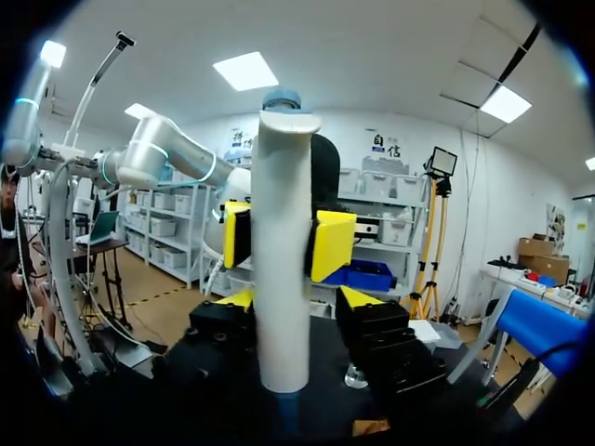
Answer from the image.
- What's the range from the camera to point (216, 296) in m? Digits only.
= 2.1
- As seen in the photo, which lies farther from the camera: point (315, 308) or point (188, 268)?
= point (188, 268)
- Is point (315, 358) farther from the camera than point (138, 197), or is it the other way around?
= point (138, 197)
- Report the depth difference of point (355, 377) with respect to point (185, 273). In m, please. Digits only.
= -2.0
